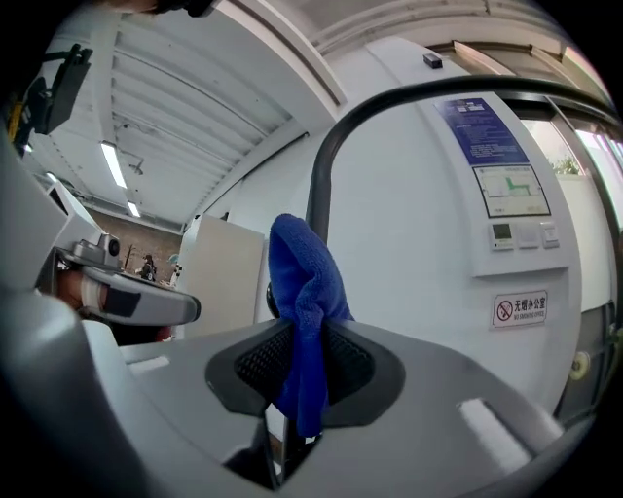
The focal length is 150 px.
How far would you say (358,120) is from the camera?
0.15 m

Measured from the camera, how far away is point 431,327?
1.210 feet

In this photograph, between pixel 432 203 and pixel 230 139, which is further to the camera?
pixel 230 139

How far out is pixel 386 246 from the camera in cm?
52.7

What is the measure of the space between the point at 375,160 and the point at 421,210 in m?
0.35

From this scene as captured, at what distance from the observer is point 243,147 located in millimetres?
1409

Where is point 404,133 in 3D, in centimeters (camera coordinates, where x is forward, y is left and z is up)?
(55.0, -46.0, 56.3)

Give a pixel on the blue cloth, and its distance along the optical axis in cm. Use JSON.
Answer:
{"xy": [302, 282], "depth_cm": 10.0}

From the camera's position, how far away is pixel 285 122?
111.3 centimetres

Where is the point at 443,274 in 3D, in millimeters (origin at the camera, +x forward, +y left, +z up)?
(385, -434, -92)

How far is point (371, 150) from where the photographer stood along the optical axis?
0.65 m

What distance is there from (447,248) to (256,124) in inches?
67.64

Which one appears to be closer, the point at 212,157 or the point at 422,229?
the point at 422,229

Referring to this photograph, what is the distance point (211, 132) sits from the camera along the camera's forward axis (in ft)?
3.78

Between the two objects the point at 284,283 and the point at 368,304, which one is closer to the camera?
the point at 284,283

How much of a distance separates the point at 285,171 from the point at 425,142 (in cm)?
94.4

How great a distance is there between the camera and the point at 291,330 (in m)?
0.09

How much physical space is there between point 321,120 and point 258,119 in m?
0.68
